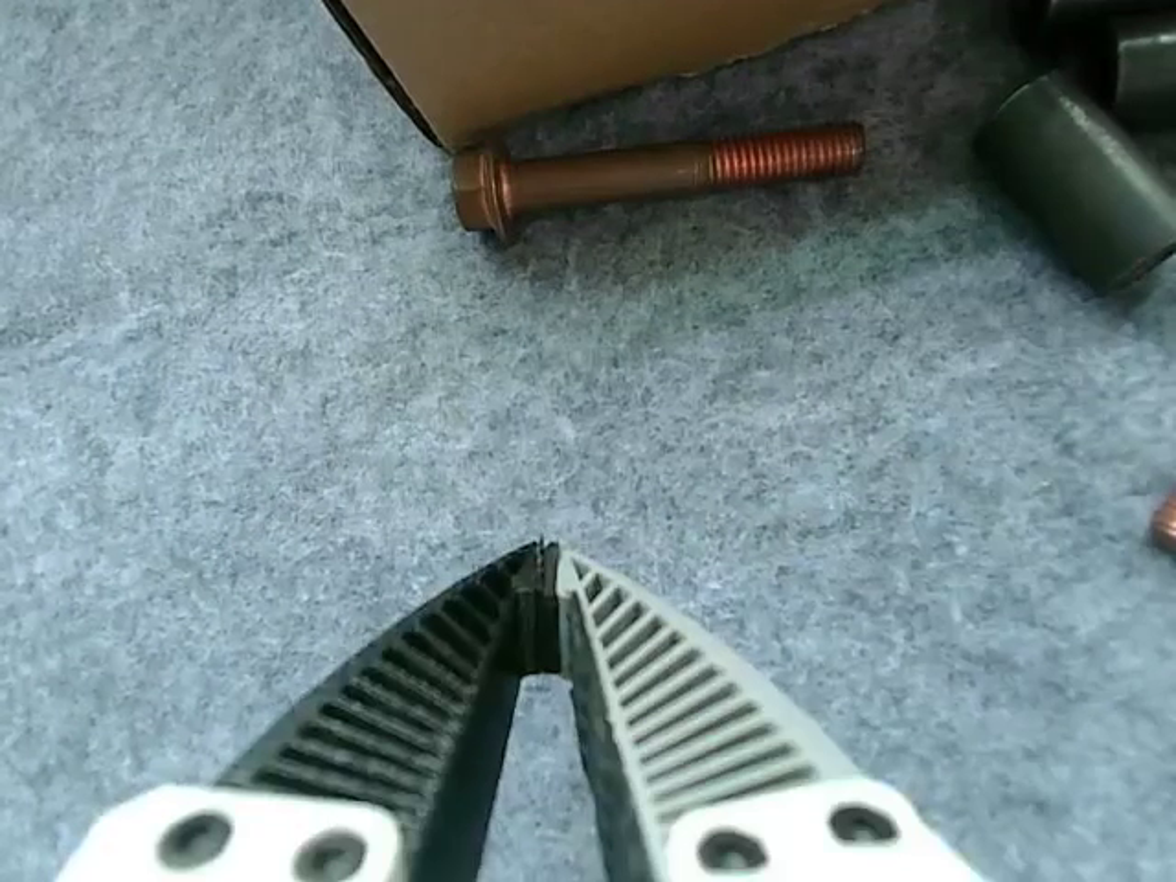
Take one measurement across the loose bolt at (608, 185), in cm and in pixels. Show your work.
True size ≈ 6.8 cm
Edge pixels: (454, 196), (858, 168)
Apparent size = √((858 - 454)² + (196 - 168)²) = 405 px
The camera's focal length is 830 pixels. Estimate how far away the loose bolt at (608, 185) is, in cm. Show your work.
Depth = focal length · true size / apparent size = 830 · 6.8 / 405 = 13.9 cm
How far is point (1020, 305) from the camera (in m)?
0.134
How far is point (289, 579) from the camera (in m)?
0.147
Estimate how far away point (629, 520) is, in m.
0.138
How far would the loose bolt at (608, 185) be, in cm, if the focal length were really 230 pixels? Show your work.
Depth = focal length · true size / apparent size = 230 · 6.8 / 405 = 3.9 cm
